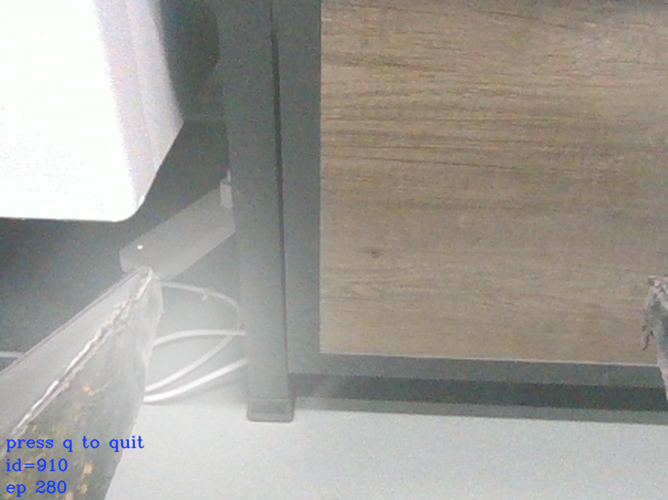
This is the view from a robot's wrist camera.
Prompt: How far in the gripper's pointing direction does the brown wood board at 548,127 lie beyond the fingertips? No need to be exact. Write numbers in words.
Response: twelve inches

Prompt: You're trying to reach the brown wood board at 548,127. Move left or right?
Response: right

